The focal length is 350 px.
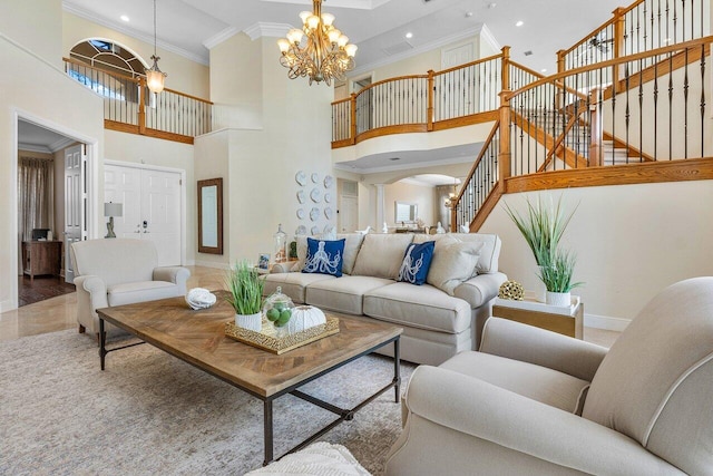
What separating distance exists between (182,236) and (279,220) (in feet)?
7.71

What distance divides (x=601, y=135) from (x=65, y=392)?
5450 millimetres

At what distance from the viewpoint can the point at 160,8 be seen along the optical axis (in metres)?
6.91

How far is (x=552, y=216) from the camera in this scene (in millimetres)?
2672

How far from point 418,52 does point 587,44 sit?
11.8ft

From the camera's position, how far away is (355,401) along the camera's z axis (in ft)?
6.83

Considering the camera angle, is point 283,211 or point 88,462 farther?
point 283,211

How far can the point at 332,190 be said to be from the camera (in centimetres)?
829

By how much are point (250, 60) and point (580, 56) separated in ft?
22.9

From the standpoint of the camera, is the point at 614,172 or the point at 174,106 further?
the point at 174,106

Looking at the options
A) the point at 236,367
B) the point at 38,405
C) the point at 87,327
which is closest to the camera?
the point at 236,367

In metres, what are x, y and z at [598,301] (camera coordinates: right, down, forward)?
(2.44, 0.64, 3.51)

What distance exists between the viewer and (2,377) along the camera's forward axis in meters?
2.36

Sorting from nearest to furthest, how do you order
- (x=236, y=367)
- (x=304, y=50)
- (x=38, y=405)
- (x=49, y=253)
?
(x=236, y=367)
(x=38, y=405)
(x=304, y=50)
(x=49, y=253)

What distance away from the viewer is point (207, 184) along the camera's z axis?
7504 millimetres

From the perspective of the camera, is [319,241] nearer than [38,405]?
No

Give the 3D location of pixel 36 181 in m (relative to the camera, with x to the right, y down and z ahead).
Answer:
(-6.52, -1.16, 7.12)

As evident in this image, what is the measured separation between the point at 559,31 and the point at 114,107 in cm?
967

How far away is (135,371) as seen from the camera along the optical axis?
2.46 meters

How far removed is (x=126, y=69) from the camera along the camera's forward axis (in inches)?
310

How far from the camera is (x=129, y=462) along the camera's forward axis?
1.54 meters

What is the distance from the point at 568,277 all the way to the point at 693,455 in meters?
1.87

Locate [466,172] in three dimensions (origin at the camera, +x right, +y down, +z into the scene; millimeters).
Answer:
(2415, -1447, 7691)
